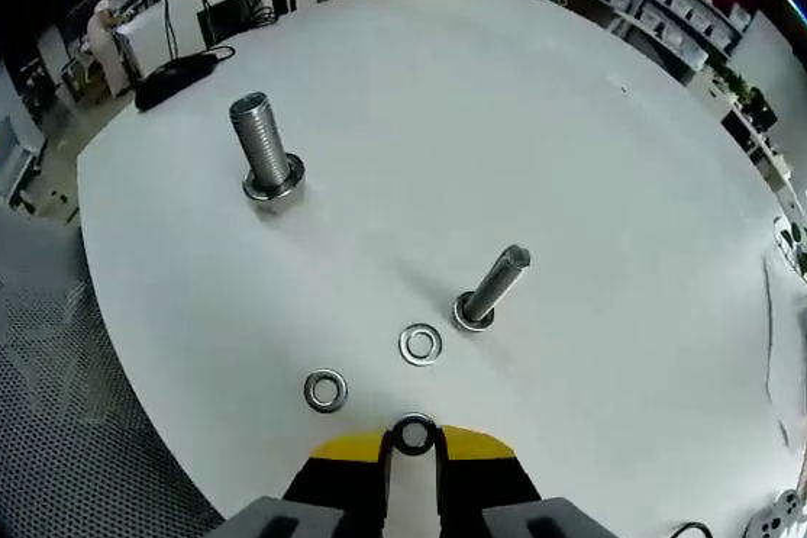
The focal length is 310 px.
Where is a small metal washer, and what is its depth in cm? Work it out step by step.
Pixel: (417, 329)
Edges: (399, 345), (442, 345)
Size in the image = 442 − 399 = 43 px
True size ≈ 2.0 cm
Distance = focal length × true size ÷ size in the image = 310 × 2.0 ÷ 43 = 14.4 cm
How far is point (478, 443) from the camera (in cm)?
9.3
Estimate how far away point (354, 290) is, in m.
0.15
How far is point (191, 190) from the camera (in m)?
0.17
